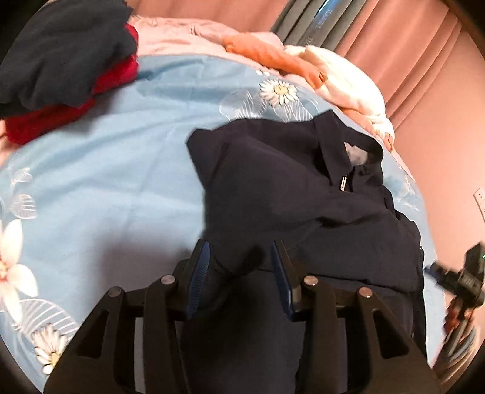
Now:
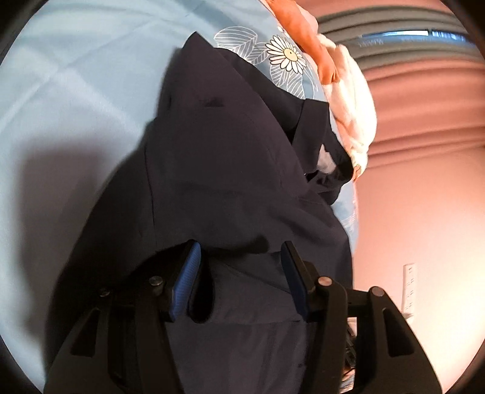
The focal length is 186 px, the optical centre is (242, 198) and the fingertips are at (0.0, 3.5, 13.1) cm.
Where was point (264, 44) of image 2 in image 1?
[257, 94]
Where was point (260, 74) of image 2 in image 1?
[271, 122]
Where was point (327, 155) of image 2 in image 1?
[355, 148]
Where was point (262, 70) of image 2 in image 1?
[270, 117]
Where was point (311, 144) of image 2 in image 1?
[337, 149]
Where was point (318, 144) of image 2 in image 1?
[341, 145]
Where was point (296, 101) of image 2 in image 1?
[307, 124]
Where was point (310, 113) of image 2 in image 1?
[323, 126]
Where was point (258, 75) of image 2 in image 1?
[269, 124]
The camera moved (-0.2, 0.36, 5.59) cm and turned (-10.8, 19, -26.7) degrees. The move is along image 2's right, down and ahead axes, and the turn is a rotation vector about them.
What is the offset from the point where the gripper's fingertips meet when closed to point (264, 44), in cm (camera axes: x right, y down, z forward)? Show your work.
Same point in image 1: (257, 94)
Lens distortion: too large to triangulate
Estimated depth ~ 19.8 cm
Right of the camera ~ 3.1 cm
Down from the camera ~ -22.4 cm
From the fingertips = (right, down, depth) - fingertips = (3.1, -22.4, 19.8) - (0.0, 3.5, 13.1) = (3.1, -25.9, 6.7) cm
Between the fingers? no
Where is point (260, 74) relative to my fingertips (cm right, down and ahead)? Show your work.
Same point in image 1: (271, 122)
Lens distortion: too large to triangulate
Estimated depth ~ 20.8 cm
Right of the camera ~ 2.4 cm
Down from the camera ~ -16.6 cm
From the fingertips = (right, down, depth) - fingertips = (2.4, -16.6, 20.8) - (0.0, 3.5, 13.1) = (2.4, -20.1, 7.7) cm
Between the fingers? no
